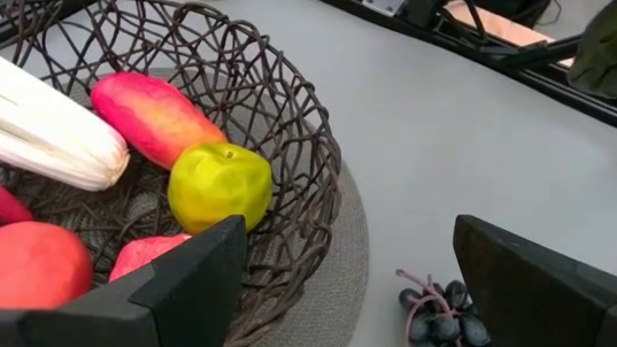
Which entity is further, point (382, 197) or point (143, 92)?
point (382, 197)

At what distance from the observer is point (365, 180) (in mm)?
377

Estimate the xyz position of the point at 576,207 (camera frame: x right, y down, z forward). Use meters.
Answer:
(0.293, 0.037, 0.400)

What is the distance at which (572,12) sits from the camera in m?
2.59

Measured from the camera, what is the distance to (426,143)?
0.42 metres

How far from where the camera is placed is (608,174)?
0.44 m

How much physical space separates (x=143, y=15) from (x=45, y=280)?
224 millimetres

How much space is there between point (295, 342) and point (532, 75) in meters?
0.48

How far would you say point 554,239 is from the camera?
1.219 ft

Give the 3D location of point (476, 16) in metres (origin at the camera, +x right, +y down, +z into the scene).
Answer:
(0.240, -0.224, 0.524)

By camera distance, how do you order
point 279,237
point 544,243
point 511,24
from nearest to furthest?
point 279,237 < point 544,243 < point 511,24

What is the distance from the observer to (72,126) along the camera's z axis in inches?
10.72

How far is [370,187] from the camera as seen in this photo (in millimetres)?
372

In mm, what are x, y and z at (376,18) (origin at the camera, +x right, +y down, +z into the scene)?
(99, -225, 537)

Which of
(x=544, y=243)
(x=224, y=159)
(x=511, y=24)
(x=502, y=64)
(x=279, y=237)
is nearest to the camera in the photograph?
(x=224, y=159)

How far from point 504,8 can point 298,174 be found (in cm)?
161.7

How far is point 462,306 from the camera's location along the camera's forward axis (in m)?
0.28

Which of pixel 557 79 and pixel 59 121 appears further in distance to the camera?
pixel 557 79

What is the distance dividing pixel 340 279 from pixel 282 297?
0.13 metres

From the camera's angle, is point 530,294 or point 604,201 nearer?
point 530,294

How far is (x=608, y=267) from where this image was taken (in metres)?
0.36

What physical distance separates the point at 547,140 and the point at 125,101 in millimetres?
471

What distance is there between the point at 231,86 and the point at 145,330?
0.31m
